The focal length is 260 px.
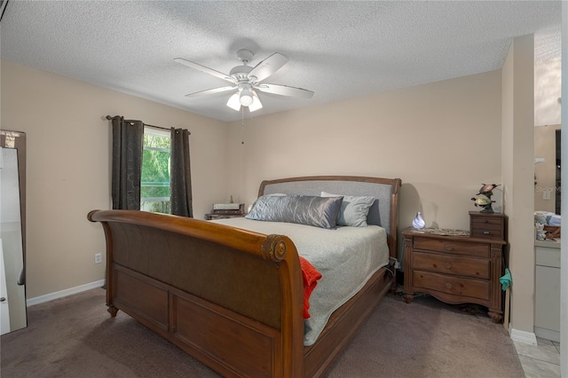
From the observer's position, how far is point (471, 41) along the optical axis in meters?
2.18

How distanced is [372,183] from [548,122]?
1.71 m

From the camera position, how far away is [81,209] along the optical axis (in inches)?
120

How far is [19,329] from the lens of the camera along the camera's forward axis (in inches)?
86.6

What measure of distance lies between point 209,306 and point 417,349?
1584mm

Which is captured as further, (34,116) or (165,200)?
(165,200)

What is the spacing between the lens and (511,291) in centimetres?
214

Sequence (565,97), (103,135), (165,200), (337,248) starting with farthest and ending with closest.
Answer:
(165,200)
(103,135)
(337,248)
(565,97)

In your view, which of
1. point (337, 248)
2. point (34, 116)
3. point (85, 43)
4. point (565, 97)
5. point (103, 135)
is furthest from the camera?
point (103, 135)

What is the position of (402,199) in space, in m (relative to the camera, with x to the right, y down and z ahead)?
(1.49, 0.13, 3.21)

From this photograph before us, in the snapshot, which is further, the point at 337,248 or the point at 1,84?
the point at 1,84

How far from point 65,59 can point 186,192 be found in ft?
6.93

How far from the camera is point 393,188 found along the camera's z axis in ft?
10.1

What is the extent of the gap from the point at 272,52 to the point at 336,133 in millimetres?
1659

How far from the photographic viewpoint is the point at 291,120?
13.5 feet

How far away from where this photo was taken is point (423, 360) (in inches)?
70.9

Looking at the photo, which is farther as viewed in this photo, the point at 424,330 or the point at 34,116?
the point at 34,116

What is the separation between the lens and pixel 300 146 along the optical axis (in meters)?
4.04

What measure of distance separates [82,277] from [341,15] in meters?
3.83

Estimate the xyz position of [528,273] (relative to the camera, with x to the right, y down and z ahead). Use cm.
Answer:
(197, 68, 206)

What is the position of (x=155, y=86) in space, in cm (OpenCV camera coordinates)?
(-160, -128, 319)

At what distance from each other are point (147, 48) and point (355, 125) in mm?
2574

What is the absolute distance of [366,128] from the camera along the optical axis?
3465mm
